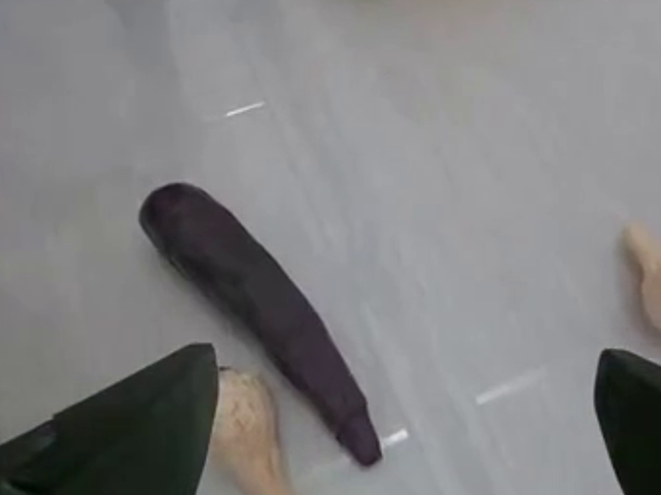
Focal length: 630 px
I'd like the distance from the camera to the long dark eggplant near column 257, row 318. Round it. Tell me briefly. The long dark eggplant near column 257, row 318 appears at a camera distance of 0.28m.
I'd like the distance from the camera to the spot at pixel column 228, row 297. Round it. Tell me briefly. The spot at pixel column 228, row 297 appears at a camera distance of 0.29m.
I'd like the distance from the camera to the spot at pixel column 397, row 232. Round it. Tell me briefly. The spot at pixel column 397, row 232 appears at a camera distance of 0.34m.
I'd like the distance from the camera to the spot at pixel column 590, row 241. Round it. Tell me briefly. The spot at pixel column 590, row 241 appears at a camera distance of 0.33m.
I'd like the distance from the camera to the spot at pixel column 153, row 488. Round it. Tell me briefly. The spot at pixel column 153, row 488 appears at a camera distance of 0.08m.
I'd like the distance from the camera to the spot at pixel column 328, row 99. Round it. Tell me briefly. The spot at pixel column 328, row 99 appears at a camera distance of 0.38m.
